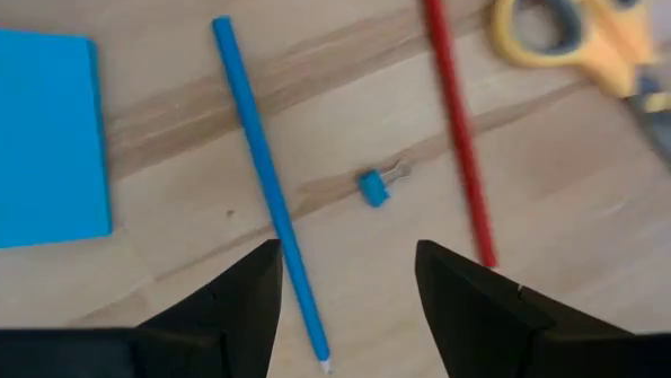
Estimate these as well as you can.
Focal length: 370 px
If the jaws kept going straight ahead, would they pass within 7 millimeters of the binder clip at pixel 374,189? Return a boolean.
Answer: false
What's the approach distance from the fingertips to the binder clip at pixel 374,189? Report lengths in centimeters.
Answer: 5.9
